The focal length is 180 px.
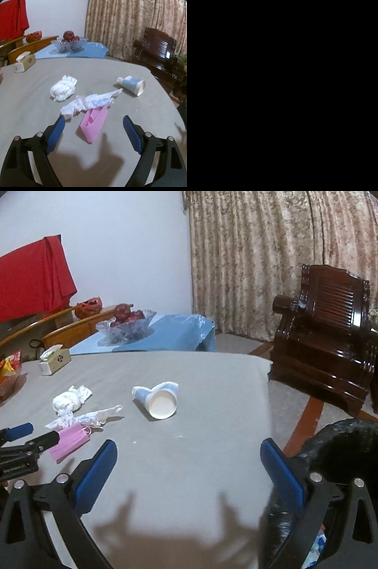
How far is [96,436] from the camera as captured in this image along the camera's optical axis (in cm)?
26.0

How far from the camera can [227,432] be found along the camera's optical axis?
25.3cm

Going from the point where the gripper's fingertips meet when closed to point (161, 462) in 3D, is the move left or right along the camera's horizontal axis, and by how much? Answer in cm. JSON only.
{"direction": "left", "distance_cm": 3.8}

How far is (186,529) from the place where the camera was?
0.448 feet

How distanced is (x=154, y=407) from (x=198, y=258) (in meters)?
2.54

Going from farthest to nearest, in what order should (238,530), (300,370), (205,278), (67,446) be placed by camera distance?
(205,278)
(300,370)
(67,446)
(238,530)

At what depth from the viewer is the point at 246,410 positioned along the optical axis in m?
0.29

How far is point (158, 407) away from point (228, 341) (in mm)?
1890

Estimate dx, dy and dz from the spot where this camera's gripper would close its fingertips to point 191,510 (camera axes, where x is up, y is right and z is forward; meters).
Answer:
(-0.097, 0.002, 0.029)

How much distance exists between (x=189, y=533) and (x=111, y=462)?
12.2 centimetres

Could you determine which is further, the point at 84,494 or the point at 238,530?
the point at 238,530

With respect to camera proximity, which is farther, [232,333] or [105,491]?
[232,333]

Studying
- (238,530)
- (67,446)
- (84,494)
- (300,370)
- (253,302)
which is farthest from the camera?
(253,302)

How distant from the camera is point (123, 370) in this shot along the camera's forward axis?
45.9 centimetres

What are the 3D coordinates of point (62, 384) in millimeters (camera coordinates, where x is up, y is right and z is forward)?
(-9, -369, 430)

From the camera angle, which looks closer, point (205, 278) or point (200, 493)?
point (200, 493)

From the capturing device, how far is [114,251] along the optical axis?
1.40m

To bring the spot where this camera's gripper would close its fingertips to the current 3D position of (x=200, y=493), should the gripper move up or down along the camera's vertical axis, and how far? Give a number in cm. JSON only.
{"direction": "down", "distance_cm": 8.6}

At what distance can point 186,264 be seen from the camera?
2164mm

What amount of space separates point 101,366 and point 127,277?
5.341ft

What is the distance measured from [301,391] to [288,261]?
1.36 metres

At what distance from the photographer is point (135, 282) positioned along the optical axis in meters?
1.74

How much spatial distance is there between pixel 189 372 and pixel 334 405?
3.746 feet

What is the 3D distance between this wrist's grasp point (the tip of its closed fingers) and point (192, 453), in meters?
0.11

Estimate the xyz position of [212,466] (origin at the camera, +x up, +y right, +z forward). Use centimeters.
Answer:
(-10.8, 3.0, 20.6)

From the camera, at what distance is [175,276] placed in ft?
6.92

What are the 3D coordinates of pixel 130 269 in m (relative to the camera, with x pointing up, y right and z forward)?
(1.226, -0.646, 1.625)
